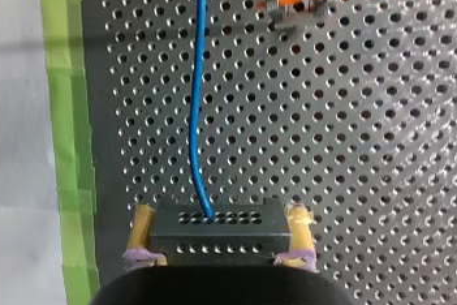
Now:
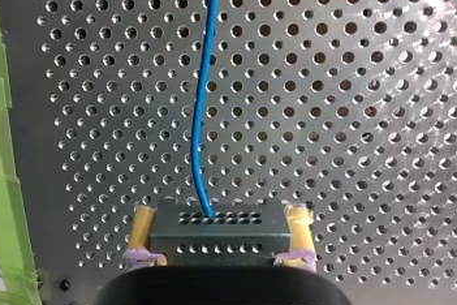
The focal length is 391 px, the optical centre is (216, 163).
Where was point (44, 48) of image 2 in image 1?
[125, 170]
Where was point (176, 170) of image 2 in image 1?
hidden
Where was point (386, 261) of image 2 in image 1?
out of view
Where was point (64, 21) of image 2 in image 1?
[142, 152]
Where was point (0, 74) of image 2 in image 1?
[89, 189]
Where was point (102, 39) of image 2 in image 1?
[169, 165]
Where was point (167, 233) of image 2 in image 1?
on the gripper
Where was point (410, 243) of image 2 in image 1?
out of view
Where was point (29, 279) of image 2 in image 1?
out of view
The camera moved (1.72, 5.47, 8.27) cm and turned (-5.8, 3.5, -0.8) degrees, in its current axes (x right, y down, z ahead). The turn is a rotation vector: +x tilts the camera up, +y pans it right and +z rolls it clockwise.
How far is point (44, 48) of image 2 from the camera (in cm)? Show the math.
Match in image 1: (125, 170)
Lens distortion: small
With the camera's turn undone = (125, 170) rotated by (5.8, -3.5, 0.8) degrees = (99, 129)
Parallax in y = 129 - 48 = 81 px
Pixels from centre = 129 - 163 = -34 px
Depth = (focal length * move down - pixels from centre * move ahead) / parallax = (391 * 5.47 - (-34) * 8.27) / 81 = (2138.77 - (-281.18)) / 81 = 2419.95 / 81 = 29.9 cm
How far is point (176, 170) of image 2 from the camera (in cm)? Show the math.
Match in image 1: hidden, so can't triangulate
Estimated depth: about 32.9 cm
